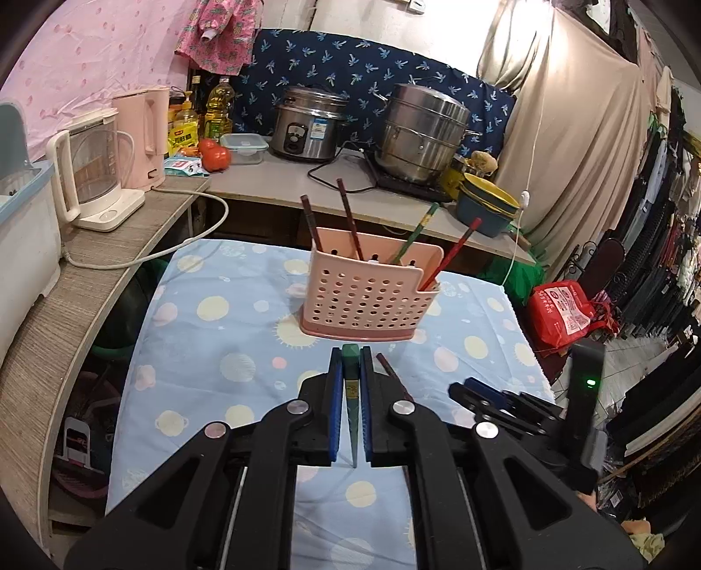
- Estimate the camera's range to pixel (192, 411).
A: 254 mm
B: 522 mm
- A
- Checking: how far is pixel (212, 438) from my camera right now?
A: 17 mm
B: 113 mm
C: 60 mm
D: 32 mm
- C
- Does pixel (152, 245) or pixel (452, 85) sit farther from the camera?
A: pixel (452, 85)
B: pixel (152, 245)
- A
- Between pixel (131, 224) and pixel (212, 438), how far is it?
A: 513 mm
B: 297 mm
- A
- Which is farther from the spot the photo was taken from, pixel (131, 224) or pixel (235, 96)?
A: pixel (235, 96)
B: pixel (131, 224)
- A
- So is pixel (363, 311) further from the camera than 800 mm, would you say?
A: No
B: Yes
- A
